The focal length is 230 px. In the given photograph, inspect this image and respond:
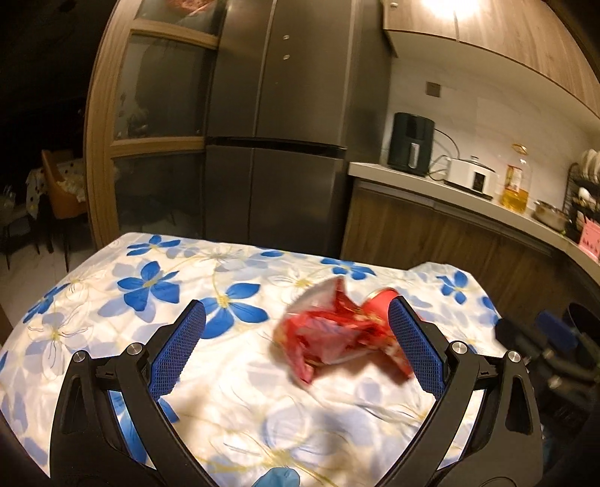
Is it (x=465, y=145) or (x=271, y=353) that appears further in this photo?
(x=465, y=145)

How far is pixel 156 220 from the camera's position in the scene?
40.03 inches

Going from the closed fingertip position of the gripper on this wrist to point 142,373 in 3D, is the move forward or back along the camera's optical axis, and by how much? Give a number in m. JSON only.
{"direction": "back", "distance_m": 0.076}

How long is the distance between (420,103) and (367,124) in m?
0.523

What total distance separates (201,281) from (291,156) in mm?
629

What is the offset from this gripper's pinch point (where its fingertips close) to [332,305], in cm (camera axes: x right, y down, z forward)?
(3.0, 2.2, 5.6)

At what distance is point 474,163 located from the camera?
756mm

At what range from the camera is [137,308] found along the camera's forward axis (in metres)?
0.207

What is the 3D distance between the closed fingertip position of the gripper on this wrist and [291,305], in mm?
73

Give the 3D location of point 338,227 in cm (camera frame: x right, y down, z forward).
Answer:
(16.1, -4.1, 89.3)

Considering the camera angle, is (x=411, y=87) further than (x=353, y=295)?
Yes

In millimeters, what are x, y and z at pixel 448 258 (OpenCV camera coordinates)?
(564, 74, 717)

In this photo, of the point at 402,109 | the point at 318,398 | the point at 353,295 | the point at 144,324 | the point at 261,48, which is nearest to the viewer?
the point at 318,398

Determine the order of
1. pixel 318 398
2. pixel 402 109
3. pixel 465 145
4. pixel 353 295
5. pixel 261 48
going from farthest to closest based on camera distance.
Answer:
pixel 402 109, pixel 465 145, pixel 261 48, pixel 353 295, pixel 318 398

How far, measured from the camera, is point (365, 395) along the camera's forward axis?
162 millimetres

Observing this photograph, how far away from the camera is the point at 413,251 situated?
2.586ft

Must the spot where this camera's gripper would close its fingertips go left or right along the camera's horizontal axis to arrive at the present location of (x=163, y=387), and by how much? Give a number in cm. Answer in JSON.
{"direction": "left", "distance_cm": 4.9}

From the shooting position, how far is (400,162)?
96.1 centimetres

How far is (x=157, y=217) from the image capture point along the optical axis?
1016 millimetres

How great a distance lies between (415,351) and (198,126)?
1309 millimetres

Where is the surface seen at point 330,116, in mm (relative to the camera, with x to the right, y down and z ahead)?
(109, -404, 675)

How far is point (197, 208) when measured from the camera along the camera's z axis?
4.010 feet

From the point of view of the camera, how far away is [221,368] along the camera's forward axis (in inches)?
6.80

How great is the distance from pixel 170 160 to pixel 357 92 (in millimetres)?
914

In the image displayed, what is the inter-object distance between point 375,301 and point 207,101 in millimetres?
1217

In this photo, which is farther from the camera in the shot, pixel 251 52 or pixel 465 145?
pixel 465 145

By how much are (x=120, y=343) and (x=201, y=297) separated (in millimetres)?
120
